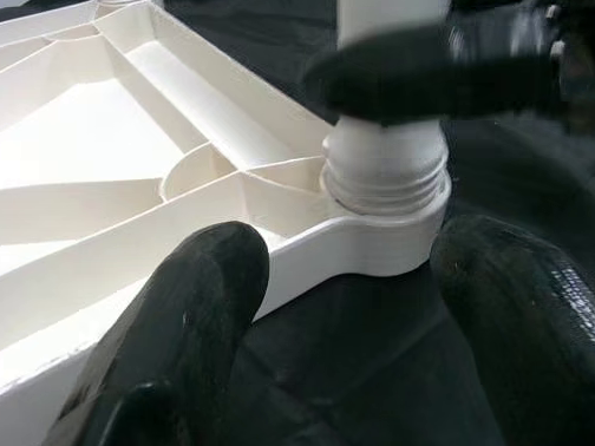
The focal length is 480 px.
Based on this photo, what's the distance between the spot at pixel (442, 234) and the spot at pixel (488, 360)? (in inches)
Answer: 1.1 in.
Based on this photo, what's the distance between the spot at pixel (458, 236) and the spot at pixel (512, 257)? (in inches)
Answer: 0.7 in.
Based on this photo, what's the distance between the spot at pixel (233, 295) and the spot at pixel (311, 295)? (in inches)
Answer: 2.9 in.
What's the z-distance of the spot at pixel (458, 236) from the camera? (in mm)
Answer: 87 mm.
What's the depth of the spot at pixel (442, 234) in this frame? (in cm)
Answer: 9.5 cm.
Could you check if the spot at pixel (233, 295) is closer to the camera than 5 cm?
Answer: No.
